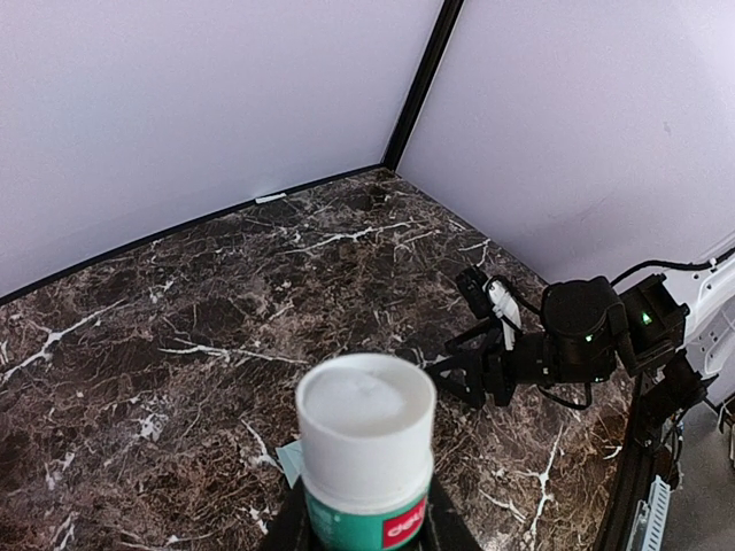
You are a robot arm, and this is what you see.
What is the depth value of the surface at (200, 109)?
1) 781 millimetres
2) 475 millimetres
2) 475 millimetres
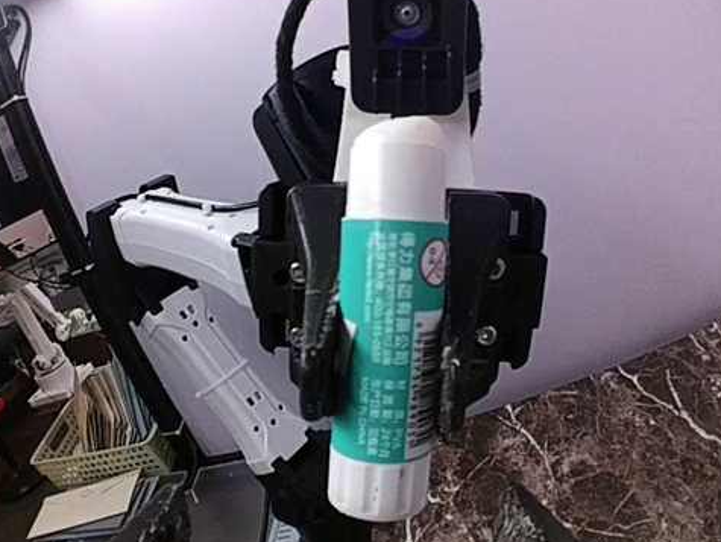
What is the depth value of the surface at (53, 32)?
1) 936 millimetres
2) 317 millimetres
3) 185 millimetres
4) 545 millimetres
4) 545 millimetres
